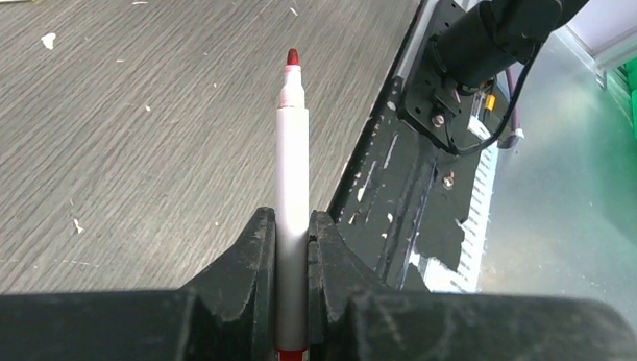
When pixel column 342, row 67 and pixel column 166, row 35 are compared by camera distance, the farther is pixel column 342, row 67.
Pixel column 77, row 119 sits 23.0 cm from the camera.
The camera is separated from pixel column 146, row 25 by 27.5 cm.
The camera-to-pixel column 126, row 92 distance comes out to 25.2 cm.
